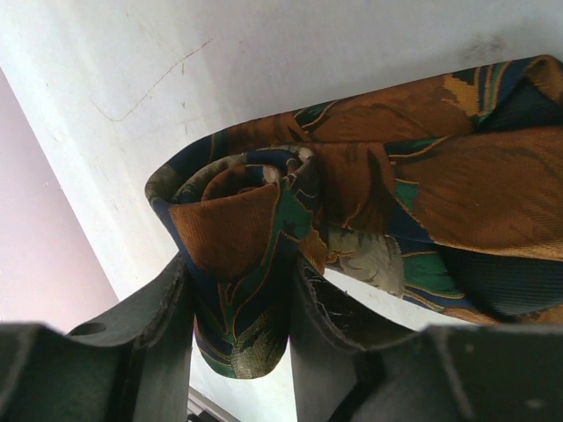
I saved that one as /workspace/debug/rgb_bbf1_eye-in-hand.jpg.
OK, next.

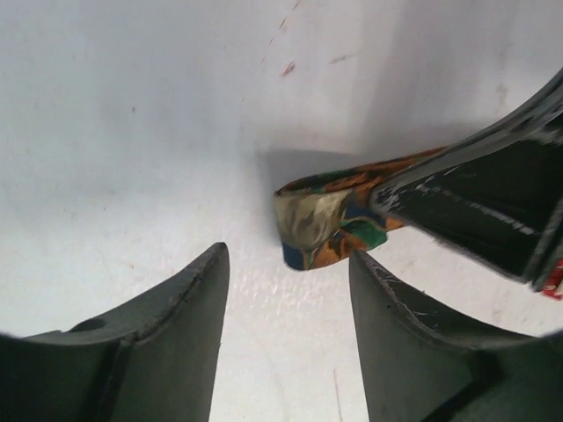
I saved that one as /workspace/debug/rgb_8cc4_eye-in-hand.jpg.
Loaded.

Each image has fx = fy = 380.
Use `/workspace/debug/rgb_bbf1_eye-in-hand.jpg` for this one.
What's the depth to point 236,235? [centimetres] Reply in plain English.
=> It's roughly 10.4 centimeters from the lens.
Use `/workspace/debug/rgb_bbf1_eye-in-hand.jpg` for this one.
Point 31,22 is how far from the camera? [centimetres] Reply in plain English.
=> Depth: 29.6 centimeters.
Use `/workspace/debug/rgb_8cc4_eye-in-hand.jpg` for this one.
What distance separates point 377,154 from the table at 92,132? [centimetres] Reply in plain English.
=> Best guess: 14.7 centimeters.
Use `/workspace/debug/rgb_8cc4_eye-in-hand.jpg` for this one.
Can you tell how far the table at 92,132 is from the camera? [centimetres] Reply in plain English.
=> Depth: 16.1 centimeters.
